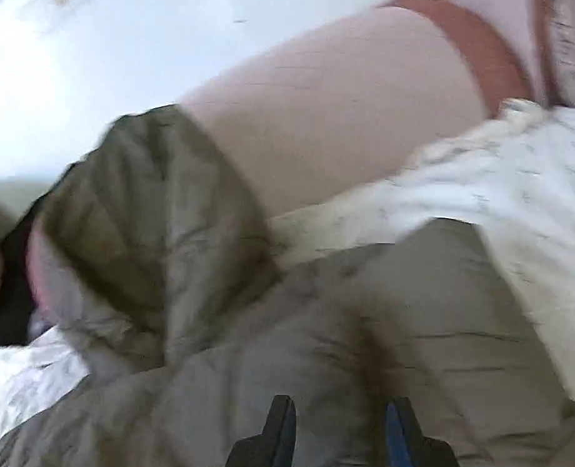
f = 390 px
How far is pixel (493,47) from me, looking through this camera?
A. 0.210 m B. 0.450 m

B.

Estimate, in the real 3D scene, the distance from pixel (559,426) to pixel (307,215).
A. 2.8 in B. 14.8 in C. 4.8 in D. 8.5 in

B.

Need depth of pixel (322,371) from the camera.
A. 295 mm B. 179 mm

B.

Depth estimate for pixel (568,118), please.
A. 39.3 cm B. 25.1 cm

A.

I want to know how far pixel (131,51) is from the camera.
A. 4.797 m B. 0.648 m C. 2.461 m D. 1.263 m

B.

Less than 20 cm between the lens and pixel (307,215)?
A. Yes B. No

B.

